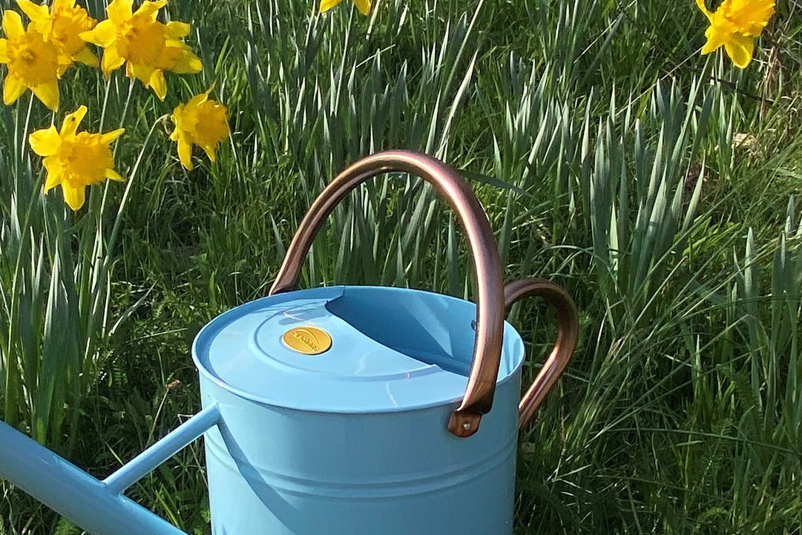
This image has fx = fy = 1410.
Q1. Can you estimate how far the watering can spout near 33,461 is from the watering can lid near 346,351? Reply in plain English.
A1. Just about 202 millimetres.

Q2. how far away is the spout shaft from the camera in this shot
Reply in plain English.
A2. Approximately 844 millimetres.

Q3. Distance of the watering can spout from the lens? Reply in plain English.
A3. I'd say 828 millimetres.

